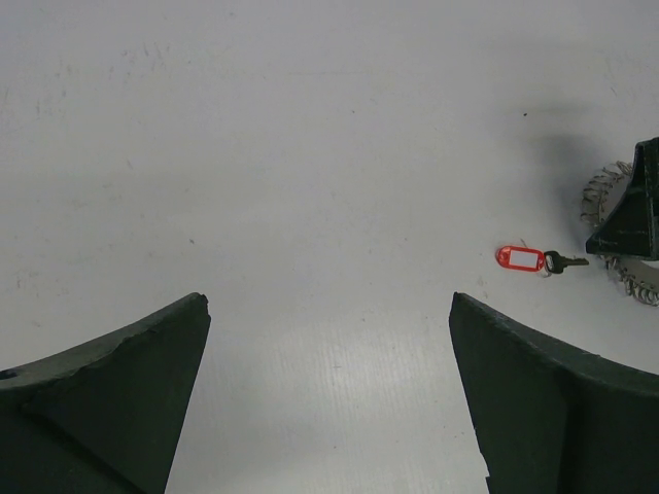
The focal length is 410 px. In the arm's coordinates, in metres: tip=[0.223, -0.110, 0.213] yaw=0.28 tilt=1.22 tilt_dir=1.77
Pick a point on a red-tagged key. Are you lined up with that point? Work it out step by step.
Red-tagged key: pixel (511, 256)
Spot straight below the gripper: (281, 350)
Error right in the image ~ 0.219 m
Error up in the image ~ 0.093 m
Image right, in the arm's axes = (cos(yaw), sin(yaw)) = (cos(0.28), sin(0.28)) = (0.961, 0.276)
Image up, in the arm's axes = (-sin(yaw), cos(yaw)) = (-0.276, 0.961)
Move = error right * image right + error up * image up = 0.219 * (0.961, 0.276) + 0.093 * (-0.276, 0.961) = (0.185, 0.150) m
New position = tip + move = (0.223, -0.110) + (0.185, 0.150) = (0.408, 0.040) m
Length of the move = sqrt(0.185**2 + 0.150**2) = 0.238 m
Lined up (within 0.02 m)? 0.238 >= 0.02, so no
